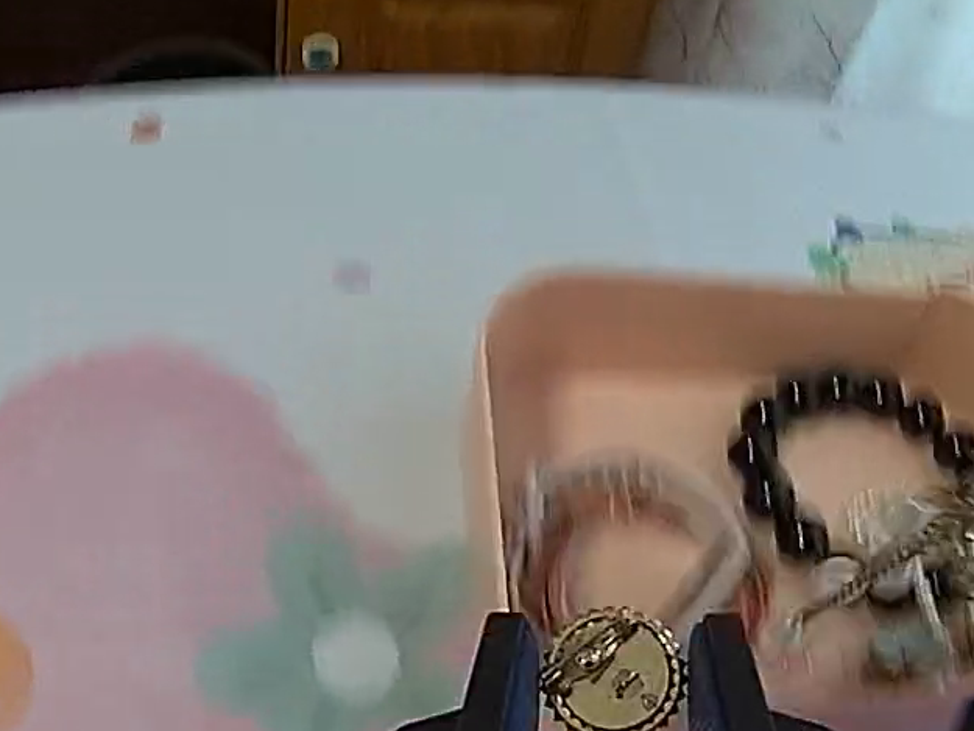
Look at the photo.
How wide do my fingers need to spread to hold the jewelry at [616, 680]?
Approximately 2.0 centimetres.
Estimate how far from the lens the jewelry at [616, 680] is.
Approximately 12.9 centimetres.
